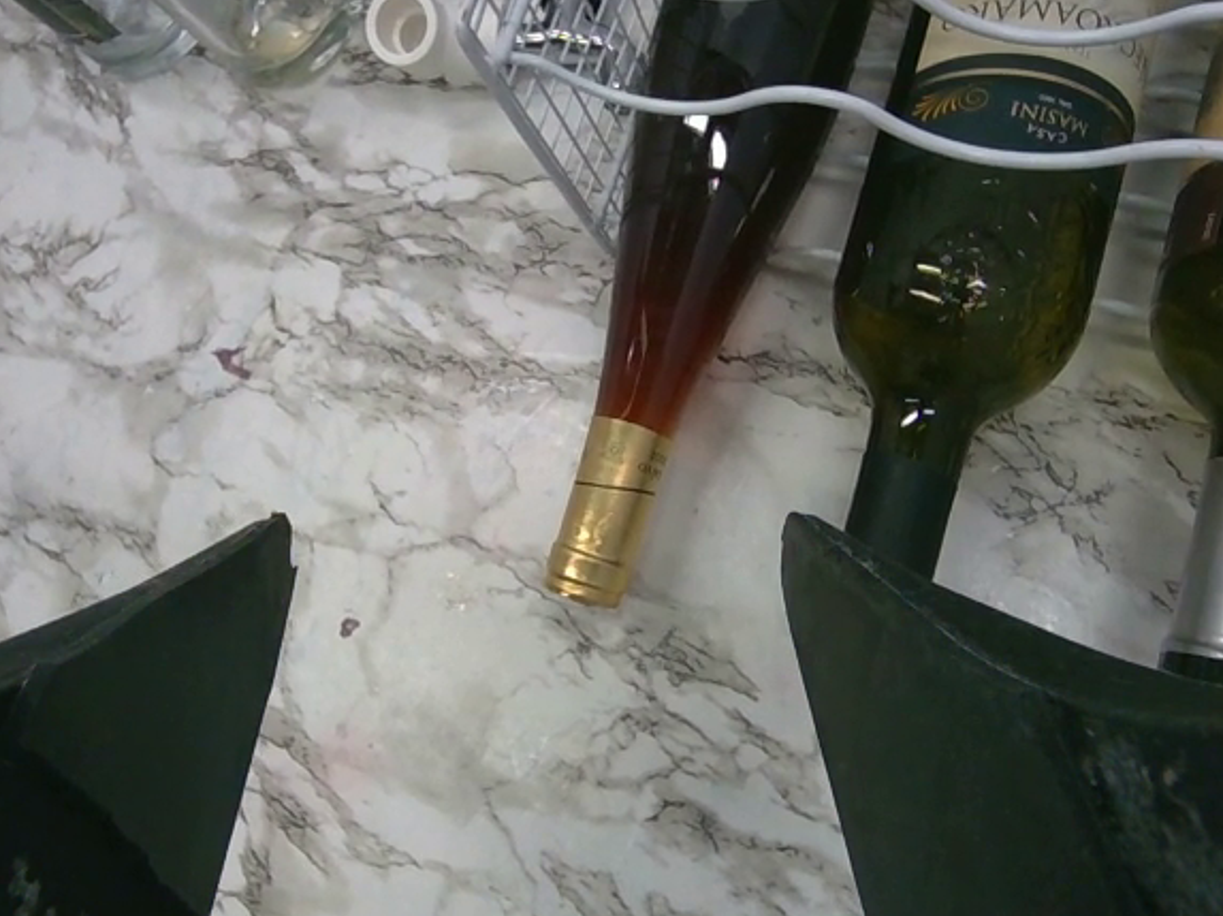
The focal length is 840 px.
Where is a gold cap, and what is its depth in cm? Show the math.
Position in the image: (624, 460)
Opposite edges: (579, 601), (634, 426)
Apparent span = sqrt((634 - 579)**2 + (601 - 426)**2) = 183 px
True span ~ 6.2 cm
Depth = focal length * true span / apparent span = 840 * 6.2 / 183 = 28.5 cm
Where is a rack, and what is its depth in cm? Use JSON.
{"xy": [556, 22], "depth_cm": 36.6}
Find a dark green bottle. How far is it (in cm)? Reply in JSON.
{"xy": [965, 285], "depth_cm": 24.0}
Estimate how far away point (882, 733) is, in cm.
10.2
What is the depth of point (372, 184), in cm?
40.7
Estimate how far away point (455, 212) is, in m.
0.388
